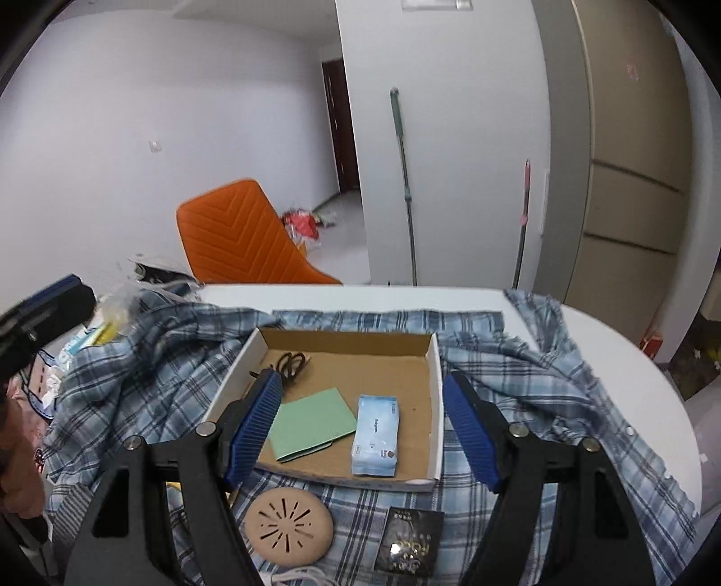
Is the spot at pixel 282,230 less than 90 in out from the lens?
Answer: yes
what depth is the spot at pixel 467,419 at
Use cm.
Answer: Looks like 8.4 cm.
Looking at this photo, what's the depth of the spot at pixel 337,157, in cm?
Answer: Approximately 377.4 cm.
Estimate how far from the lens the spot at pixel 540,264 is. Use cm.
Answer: Depth: 117.9 cm.
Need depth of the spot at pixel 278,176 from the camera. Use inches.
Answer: Estimated at 102.7 in.
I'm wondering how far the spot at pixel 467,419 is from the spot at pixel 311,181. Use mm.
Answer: My estimate is 3610 mm.
